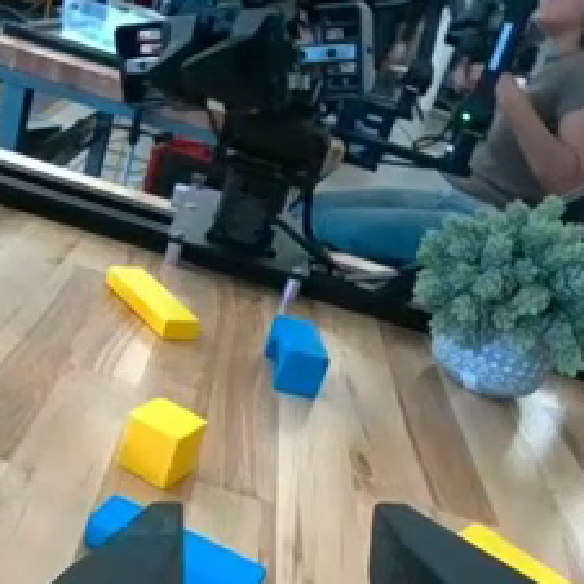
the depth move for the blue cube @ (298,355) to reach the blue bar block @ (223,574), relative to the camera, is closer
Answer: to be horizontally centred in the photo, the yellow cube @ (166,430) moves right.
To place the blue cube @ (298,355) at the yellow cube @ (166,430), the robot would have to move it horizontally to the left in the image.
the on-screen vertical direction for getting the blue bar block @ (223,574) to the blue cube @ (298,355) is up
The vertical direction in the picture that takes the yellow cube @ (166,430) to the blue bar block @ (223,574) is down.
